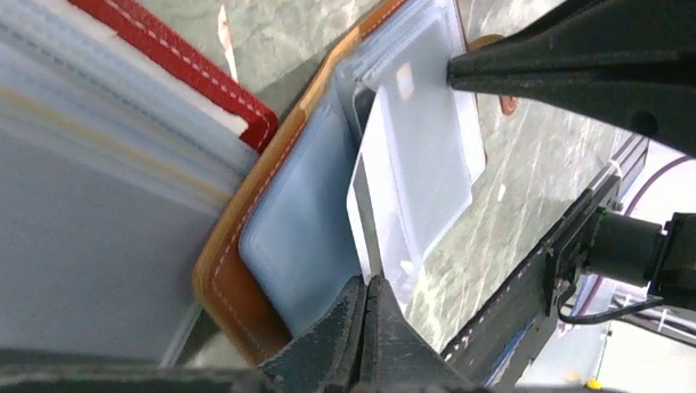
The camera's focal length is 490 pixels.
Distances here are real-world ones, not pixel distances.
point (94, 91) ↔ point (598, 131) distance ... 0.439 meters
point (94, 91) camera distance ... 0.092 meters
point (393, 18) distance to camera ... 0.169 meters
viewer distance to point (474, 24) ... 0.220 meters
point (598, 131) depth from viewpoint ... 0.433 meters
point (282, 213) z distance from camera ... 0.121 meters
